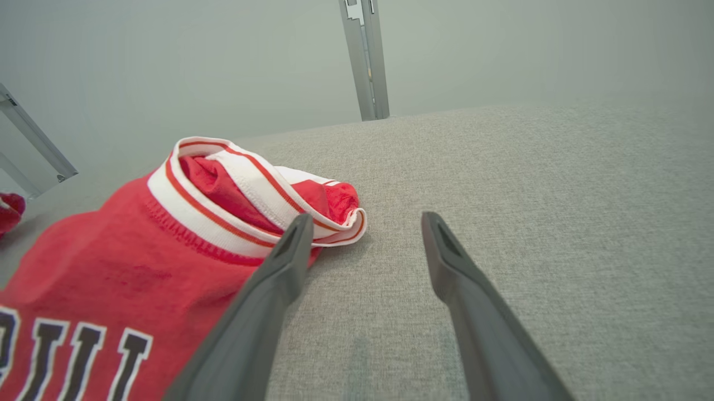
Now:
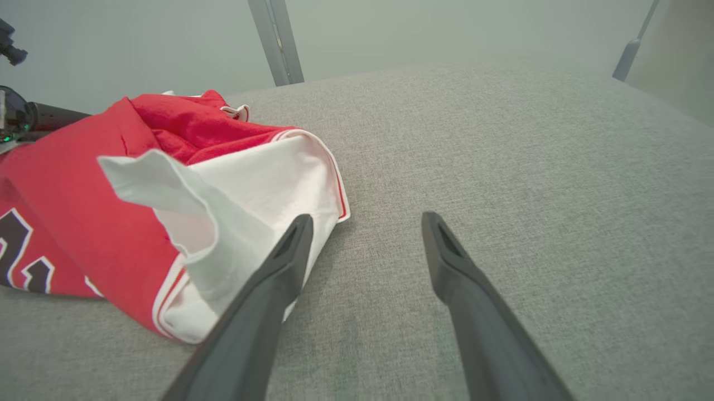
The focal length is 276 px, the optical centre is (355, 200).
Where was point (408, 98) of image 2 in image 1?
[536, 147]
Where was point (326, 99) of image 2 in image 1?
[433, 141]
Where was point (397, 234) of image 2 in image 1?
[564, 350]
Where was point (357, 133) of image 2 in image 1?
[481, 189]
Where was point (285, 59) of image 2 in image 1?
[373, 90]
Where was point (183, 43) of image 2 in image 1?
[280, 73]
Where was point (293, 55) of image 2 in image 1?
[381, 85]
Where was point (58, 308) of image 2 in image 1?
hidden
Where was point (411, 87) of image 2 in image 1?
[537, 133]
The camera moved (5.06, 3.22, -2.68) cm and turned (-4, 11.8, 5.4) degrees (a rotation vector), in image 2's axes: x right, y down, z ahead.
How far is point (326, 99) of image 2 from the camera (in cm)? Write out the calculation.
In image 1: (433, 141)
Lens distortion: small
Without the rotation = (433, 141) rotated by (4, -11.8, -5.4) degrees = (368, 118)
Shift in x = 368 - 326 = 42 px
Pixels from centre = 368 - 355 = 13 px
Depth = (focal length × move right - pixels from centre × move ahead) / shift = (276 × 5.06 - 13 × (-2.68)) / 42 = (1396.56 - (-34.84)) / 42 = 1431.4 / 42 = 34.1 cm
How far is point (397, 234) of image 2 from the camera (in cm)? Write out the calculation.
In image 1: (564, 350)
Lens distortion: small
Without the rotation = (564, 350) rotated by (4, -11.8, -5.4) degrees = (491, 295)
Shift in x = 491 - 397 = 94 px
Pixels from centre = 491 - 355 = 136 px
Depth = (focal length × move right - pixels from centre × move ahead) / shift = (276 × 5.06 - 136 × (-2.68)) / 94 = (1396.56 - (-364.48)) / 94 = 1761.04 / 94 = 18.7 cm
